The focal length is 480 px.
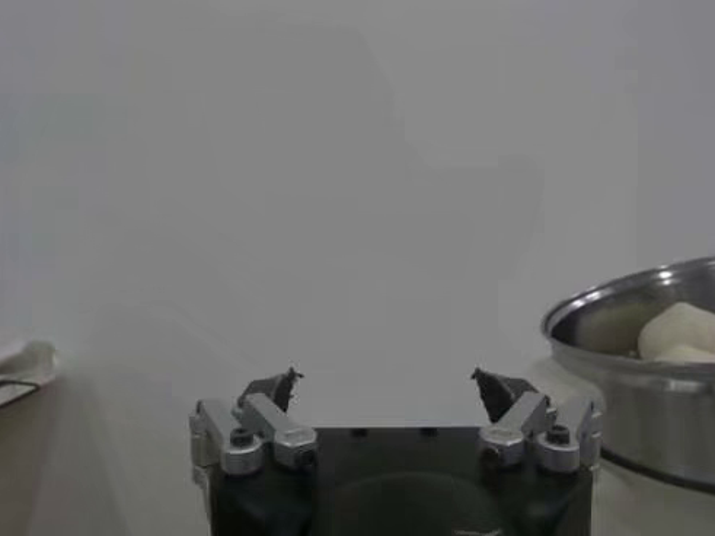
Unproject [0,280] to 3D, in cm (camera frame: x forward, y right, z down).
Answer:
(68.7, -51.4, 1.8)

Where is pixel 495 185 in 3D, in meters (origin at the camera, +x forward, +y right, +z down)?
(0.658, 0.191, -0.113)

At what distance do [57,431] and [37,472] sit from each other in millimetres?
75

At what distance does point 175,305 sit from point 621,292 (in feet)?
1.84

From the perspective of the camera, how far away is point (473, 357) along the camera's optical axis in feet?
2.25

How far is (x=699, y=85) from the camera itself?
0.64m

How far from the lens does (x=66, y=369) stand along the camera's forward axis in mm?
698

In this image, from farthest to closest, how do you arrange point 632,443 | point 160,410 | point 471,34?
point 160,410
point 471,34
point 632,443

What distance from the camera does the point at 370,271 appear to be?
67.4 cm

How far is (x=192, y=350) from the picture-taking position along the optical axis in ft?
2.27

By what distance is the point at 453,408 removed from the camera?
697 millimetres

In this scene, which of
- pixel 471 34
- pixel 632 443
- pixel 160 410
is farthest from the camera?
pixel 160 410

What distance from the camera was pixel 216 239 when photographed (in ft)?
2.21

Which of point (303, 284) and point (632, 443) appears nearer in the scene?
point (632, 443)

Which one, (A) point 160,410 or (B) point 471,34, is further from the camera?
(A) point 160,410

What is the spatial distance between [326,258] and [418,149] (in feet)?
0.64

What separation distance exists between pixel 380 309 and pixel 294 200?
194mm

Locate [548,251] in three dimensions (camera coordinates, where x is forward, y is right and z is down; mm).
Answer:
(667, 267, -23)

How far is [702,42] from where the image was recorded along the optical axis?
63.1cm

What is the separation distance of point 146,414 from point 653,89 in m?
0.85

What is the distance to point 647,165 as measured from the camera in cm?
65.1

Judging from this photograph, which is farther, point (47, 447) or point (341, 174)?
point (47, 447)

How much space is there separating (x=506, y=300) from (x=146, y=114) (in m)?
0.56
